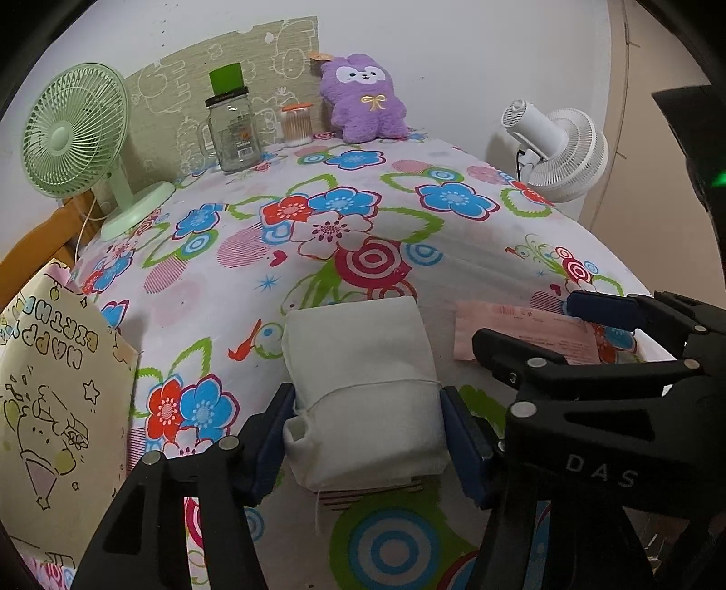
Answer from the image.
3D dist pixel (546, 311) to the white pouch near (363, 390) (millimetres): 132
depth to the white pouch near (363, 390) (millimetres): 102
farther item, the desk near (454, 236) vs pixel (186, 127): pixel (186, 127)
